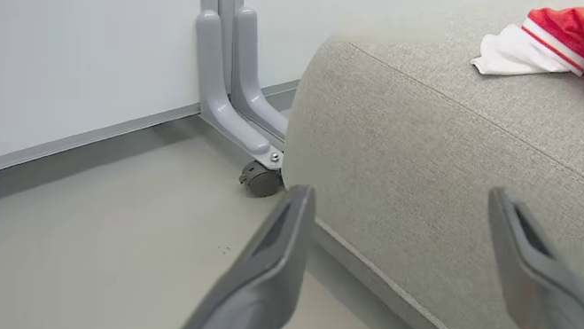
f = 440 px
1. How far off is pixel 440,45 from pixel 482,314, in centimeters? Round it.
27
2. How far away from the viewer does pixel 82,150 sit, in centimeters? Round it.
79
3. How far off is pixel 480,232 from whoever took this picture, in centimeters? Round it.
35
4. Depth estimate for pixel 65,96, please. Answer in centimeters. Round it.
66
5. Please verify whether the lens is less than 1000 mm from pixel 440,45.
yes
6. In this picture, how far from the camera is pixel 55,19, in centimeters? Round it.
60
